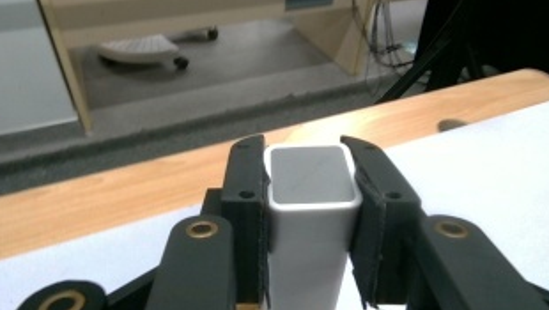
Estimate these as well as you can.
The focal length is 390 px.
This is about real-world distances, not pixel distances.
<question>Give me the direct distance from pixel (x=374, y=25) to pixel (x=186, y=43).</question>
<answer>36.4 inches</answer>
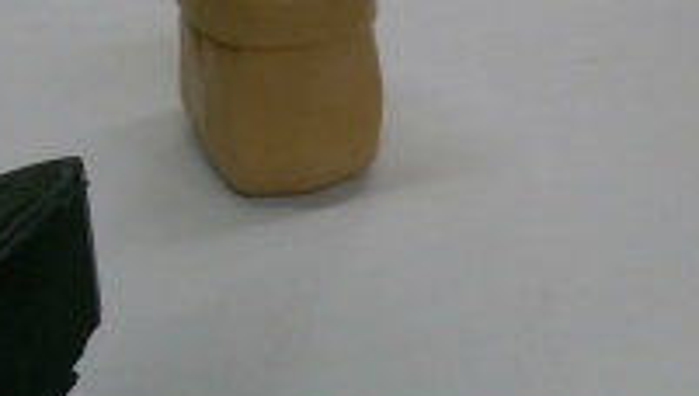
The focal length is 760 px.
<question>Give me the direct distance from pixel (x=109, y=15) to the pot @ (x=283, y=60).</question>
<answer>7.0 inches</answer>
